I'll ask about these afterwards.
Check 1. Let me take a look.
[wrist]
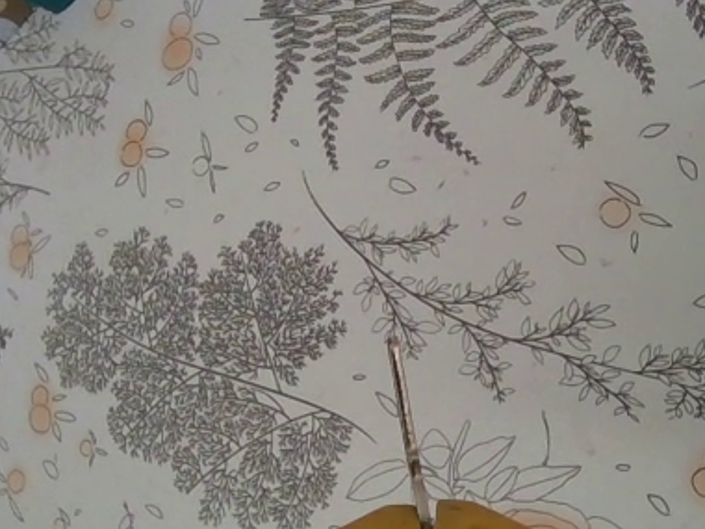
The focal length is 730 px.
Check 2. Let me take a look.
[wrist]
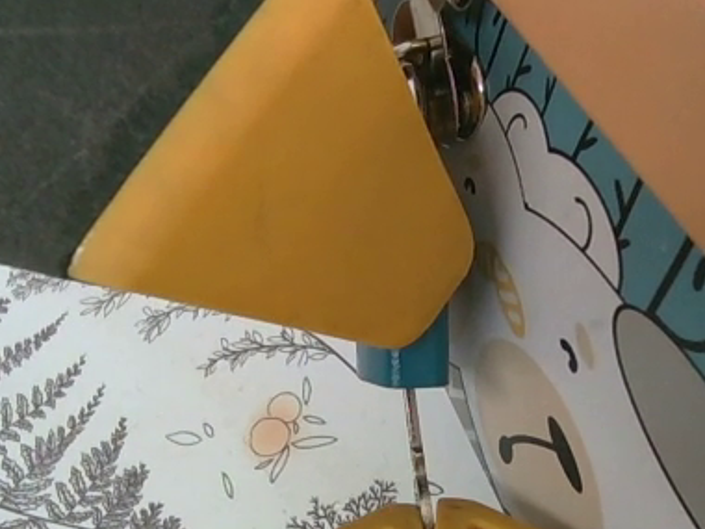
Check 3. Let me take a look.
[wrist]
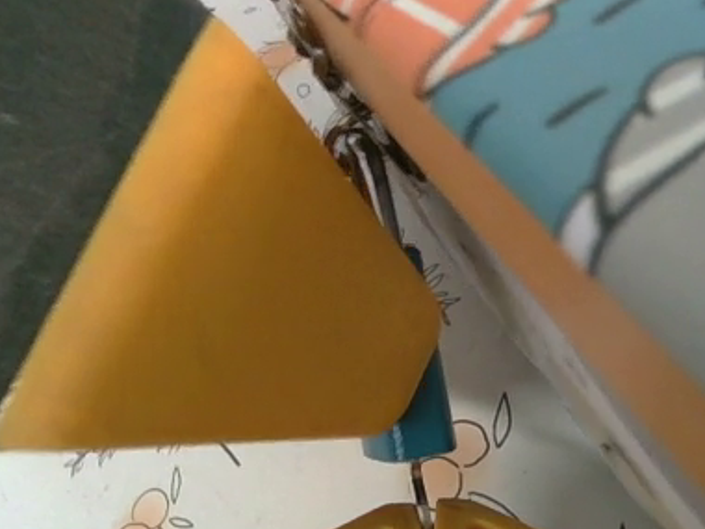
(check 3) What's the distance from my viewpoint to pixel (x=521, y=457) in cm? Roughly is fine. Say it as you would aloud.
twelve centimetres
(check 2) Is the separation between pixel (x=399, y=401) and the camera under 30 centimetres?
yes
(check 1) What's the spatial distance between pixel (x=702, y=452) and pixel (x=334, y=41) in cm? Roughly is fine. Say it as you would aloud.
fifteen centimetres
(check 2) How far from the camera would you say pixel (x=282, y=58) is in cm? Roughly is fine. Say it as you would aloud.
six centimetres
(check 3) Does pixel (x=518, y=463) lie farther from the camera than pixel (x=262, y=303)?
yes
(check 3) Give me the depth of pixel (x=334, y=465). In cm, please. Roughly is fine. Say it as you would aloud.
thirteen centimetres
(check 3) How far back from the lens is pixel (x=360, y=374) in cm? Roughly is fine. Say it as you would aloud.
seven centimetres
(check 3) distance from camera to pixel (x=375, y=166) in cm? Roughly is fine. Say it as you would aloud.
nine centimetres
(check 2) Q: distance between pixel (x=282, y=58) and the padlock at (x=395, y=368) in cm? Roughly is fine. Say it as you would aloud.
four centimetres
